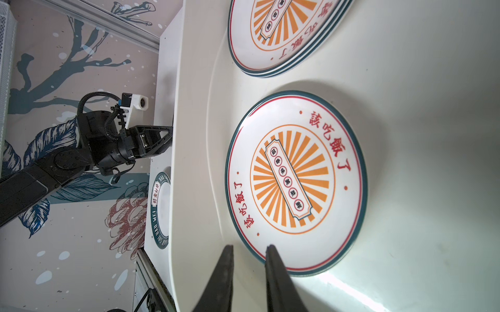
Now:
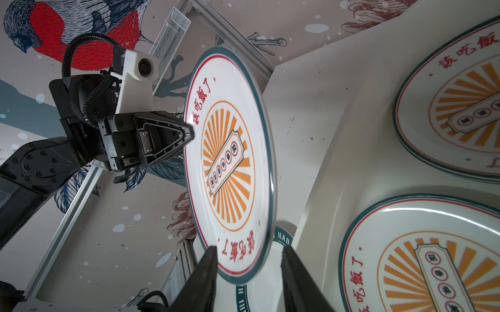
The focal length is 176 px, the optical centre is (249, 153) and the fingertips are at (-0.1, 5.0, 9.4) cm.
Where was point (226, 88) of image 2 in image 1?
out of view
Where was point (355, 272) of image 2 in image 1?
[238, 193]
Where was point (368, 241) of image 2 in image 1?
[241, 162]
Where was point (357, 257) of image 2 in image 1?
[237, 181]
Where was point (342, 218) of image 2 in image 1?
[218, 154]
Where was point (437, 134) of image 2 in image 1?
[256, 47]
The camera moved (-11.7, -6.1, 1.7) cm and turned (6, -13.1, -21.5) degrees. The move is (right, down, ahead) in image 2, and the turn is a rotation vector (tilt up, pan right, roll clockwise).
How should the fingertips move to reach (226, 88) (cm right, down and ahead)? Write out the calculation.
In image 1: out of view, so can't triangulate
Estimated depth ≈ 13.6 cm
Right of the camera ≈ -1.7 cm
Down from the camera ≈ -4.7 cm
Offset = (right, down, depth) - fingertips = (-1.7, -4.7, 13.6) - (-0.1, 5.0, 9.4) = (-1.6, -9.7, 4.2) cm
Between the fingers? no
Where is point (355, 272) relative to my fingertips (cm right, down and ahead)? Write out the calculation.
In image 1: (238, 193)
Lens distortion: small
Corrected for the turn = (238, 193) rotated by (-6, 13.1, 21.5) degrees = (260, 213)
Shift in x = 260 - 355 = -95 px
Pixels from centre = 260 - 249 = 11 px
Depth = (focal length × move right - pixels from centre × move ahead) / shift = (176 × (-11.7) - 11 × 1.7) / (-95) = (-2059.2 - 18.7) / (-95) = -2077.9 / (-95) = 21.9 cm
Right of the camera ≈ 13.3 cm
Down from the camera ≈ 13.9 cm
Offset = (right, down, depth) - fingertips = (13.3, 13.9, 21.9) - (-0.1, 5.0, 9.4) = (13.4, 8.9, 12.5) cm
Between the fingers? no
